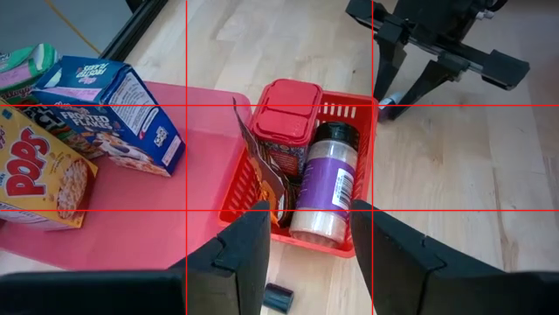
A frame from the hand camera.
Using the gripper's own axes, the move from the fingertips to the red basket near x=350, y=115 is 5.7 centimetres to the right, 0.1 centimetres up and 18.5 centimetres forward.
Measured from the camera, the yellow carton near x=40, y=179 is 25.1 centimetres away.
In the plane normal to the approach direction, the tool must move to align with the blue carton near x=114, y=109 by 14.2 centimetres to the left and 1.8 centimetres up.
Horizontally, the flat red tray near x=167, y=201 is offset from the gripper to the left.
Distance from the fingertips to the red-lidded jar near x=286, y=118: 13.3 centimetres.
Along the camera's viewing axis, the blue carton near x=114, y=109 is 22.1 centimetres out.
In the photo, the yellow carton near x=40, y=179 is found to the left of the gripper.
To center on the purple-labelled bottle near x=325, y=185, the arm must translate right.
